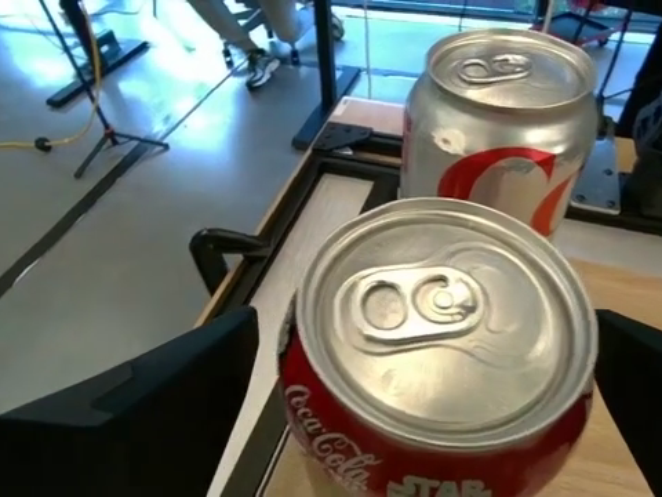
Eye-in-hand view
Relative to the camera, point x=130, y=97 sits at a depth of 2.41 m.
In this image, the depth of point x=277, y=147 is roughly 2.05 m.
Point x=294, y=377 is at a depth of 0.08 m.
